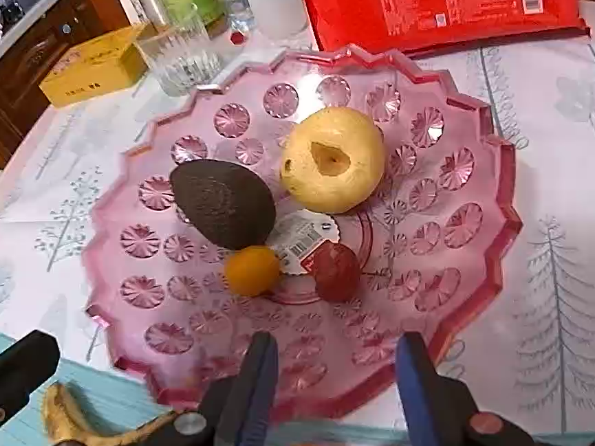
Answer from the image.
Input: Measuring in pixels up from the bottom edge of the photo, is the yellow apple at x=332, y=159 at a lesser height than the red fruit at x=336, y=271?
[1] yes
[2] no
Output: 2
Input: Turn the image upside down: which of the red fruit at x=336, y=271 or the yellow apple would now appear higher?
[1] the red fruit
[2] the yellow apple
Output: 1
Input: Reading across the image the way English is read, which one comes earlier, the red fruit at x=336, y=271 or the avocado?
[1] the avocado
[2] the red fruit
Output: 1
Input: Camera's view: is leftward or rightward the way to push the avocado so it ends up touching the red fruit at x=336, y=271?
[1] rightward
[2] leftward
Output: 1
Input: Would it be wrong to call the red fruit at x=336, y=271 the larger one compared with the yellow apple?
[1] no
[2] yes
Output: 2
